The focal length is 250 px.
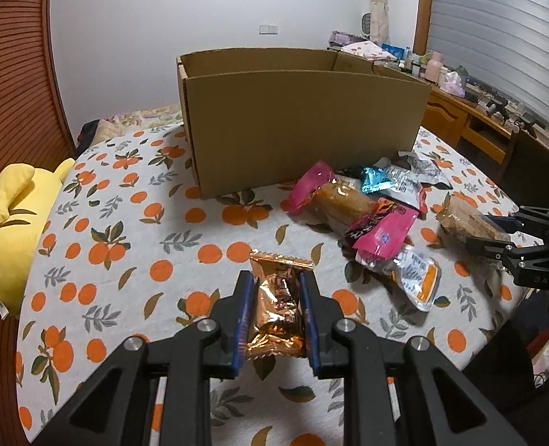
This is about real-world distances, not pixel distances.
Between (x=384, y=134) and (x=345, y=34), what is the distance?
2119 millimetres

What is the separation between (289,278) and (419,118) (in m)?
0.294

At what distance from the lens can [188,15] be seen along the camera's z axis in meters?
1.287

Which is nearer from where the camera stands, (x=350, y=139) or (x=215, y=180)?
(x=215, y=180)

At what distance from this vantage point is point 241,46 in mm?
1644

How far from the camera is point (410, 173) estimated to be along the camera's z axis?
0.266 metres

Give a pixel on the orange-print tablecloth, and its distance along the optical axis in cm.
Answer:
[120, 229], 20.5 cm

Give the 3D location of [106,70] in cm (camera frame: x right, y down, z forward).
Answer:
(-133.4, -118.0, 130.7)

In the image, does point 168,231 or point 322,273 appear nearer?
point 322,273

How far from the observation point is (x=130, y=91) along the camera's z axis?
5.026ft

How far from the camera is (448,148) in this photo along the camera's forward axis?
1.224 ft

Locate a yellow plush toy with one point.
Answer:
(16, 212)

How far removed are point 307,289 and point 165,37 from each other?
6.887ft

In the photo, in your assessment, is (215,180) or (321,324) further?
(215,180)

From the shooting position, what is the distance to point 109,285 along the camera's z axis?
0.531 feet

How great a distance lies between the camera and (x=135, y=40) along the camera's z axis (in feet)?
4.125

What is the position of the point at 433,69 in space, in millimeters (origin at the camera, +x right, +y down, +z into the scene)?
(1105, -1060, 1184)

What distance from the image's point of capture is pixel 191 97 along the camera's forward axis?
16.1cm

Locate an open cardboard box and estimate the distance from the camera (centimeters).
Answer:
(304, 137), 22.9 centimeters

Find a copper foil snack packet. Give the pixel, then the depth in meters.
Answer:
[277, 308], 0.108 meters

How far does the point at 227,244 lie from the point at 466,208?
23.8 cm
